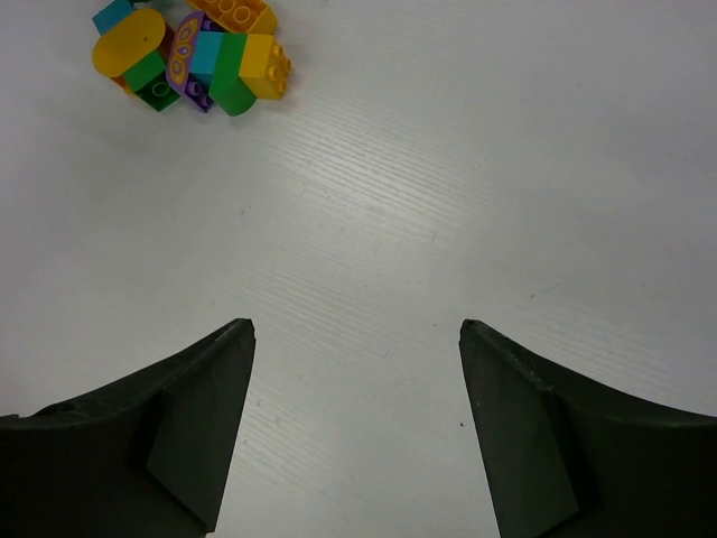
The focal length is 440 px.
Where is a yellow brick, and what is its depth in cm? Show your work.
Pixel: (264, 67)
Endpoints: (259, 98), (271, 36)
Span in the image = sqrt((271 - 259)^2 + (98 - 36)^2) = 63 px
Actual span ≈ 4.2 cm
Depth = focal length * actual span / span in the image = 440 * 4.2 / 63 = 29.3 cm
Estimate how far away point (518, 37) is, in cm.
29.6
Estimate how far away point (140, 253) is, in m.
0.328
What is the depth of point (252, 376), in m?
0.298
